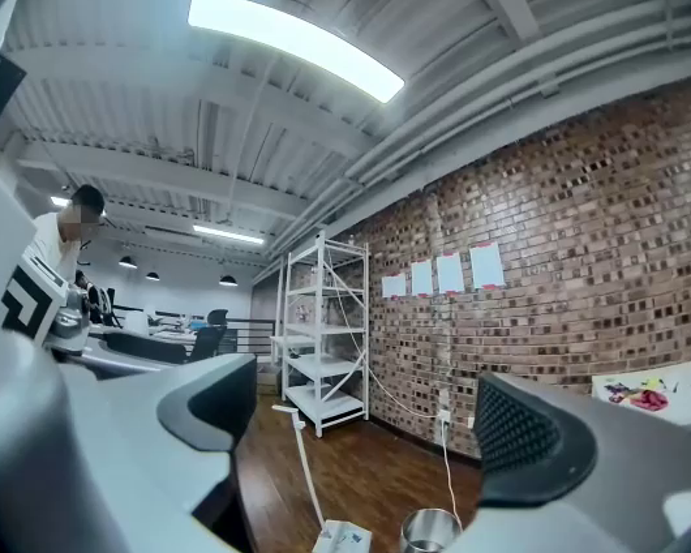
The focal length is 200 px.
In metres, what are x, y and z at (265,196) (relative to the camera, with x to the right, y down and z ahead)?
(-1.198, -1.169, 2.692)

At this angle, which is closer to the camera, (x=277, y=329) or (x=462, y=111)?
(x=462, y=111)

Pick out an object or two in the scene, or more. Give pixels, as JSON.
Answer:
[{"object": "dustpan", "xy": [342, 547]}, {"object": "can", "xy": [429, 540]}]

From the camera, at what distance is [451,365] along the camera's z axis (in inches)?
51.01

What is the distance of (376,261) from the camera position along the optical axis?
84.70 inches

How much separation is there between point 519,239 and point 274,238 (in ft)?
15.29

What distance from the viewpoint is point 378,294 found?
205.6cm

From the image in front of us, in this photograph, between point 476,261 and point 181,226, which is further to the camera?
point 181,226

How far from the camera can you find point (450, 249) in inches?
56.11

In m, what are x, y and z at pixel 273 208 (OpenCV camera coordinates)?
(-1.081, -1.002, 2.751)

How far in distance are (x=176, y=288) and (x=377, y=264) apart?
5514 millimetres

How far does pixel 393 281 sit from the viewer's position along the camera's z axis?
1.90m

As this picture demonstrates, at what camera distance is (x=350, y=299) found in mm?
2472

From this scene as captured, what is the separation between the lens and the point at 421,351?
1535 millimetres

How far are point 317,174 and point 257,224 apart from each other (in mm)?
2185

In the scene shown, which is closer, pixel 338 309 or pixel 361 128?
pixel 361 128

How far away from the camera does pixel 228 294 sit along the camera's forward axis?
5.31 m

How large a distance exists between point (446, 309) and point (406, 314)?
0.40 meters
